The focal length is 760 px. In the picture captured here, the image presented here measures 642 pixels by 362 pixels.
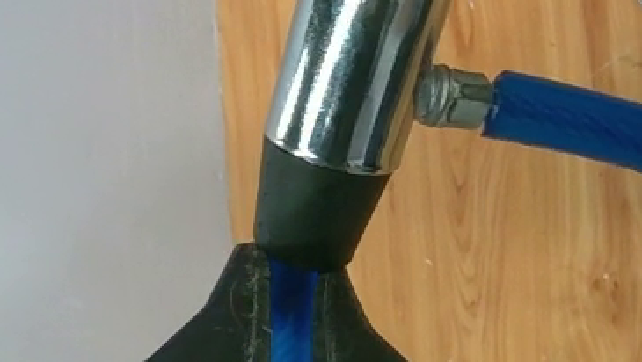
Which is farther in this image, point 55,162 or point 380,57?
point 55,162

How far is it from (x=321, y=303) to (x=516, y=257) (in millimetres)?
337

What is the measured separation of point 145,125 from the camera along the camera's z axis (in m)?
0.711

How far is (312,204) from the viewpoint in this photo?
0.420ft

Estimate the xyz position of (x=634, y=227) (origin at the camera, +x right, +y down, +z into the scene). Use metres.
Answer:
(0.150, 0.022, 0.367)

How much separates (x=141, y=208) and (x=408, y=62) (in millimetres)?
612

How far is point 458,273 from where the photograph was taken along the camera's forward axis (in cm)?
47.2

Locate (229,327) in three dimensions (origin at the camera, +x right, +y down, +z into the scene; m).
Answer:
(-0.012, 0.020, 0.102)

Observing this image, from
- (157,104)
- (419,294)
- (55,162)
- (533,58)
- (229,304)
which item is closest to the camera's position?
(229,304)

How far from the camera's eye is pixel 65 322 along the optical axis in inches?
26.04

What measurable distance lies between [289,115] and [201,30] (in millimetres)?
648

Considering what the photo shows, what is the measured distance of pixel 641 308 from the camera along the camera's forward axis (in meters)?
0.366

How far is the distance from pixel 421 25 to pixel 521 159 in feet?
1.054

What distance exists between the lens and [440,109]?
12.9 cm

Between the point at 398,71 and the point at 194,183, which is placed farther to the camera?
the point at 194,183

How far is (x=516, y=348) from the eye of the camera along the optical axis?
435mm

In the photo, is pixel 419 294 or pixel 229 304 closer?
pixel 229 304

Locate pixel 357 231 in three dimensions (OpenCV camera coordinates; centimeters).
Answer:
(0.6, 0.9, 13.4)

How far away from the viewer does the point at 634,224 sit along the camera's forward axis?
36.7 cm

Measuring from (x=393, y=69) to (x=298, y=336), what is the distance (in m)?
0.049

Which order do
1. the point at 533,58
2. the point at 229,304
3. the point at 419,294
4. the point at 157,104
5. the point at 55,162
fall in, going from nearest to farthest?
the point at 229,304, the point at 533,58, the point at 419,294, the point at 55,162, the point at 157,104

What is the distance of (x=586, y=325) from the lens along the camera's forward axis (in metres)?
0.393
